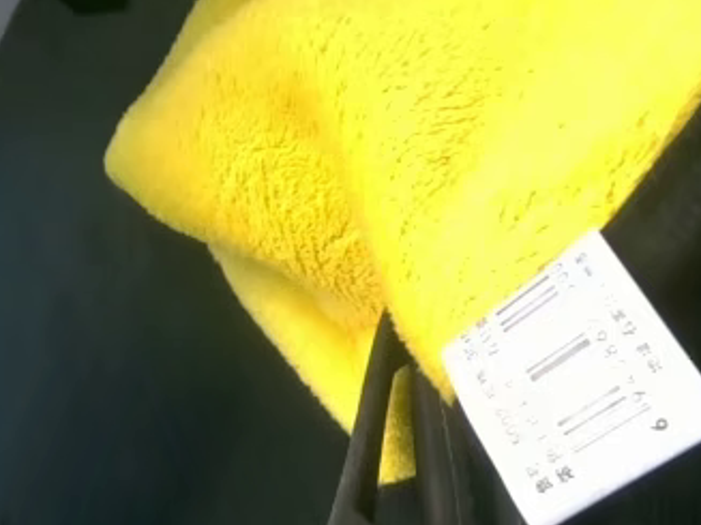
To fit around the white tag at column 590, row 401, the fingers should spread 2.5 cm.
